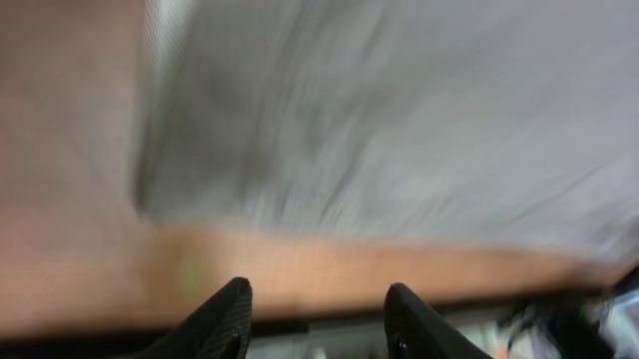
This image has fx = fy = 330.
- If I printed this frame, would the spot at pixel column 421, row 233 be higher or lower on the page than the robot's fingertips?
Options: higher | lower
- higher
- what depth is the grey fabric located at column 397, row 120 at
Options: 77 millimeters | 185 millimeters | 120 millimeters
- 185 millimeters
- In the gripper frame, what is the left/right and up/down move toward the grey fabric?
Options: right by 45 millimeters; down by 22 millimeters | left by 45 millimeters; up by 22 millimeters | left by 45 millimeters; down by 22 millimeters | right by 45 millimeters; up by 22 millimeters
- right by 45 millimeters; up by 22 millimeters
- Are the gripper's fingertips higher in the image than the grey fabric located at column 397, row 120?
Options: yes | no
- no
